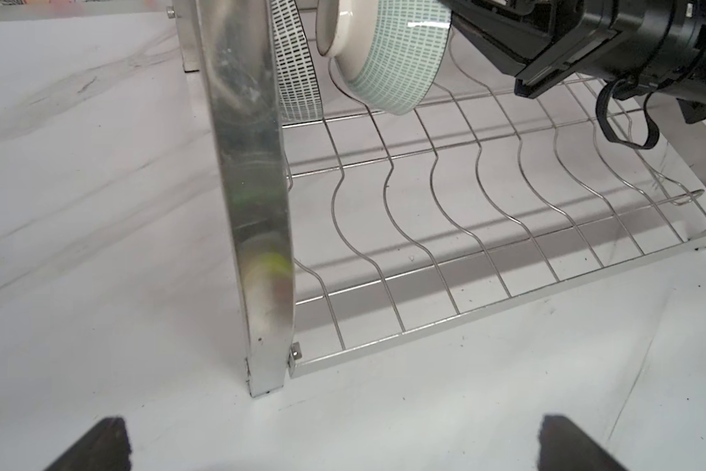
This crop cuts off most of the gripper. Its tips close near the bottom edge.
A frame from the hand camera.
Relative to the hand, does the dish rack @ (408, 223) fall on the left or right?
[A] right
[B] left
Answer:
[A] right
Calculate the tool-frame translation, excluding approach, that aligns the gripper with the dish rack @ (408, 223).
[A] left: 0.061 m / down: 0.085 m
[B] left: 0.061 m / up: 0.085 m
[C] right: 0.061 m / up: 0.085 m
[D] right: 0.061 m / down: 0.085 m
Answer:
[D] right: 0.061 m / down: 0.085 m
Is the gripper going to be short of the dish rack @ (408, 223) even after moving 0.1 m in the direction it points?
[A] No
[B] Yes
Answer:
[B] Yes
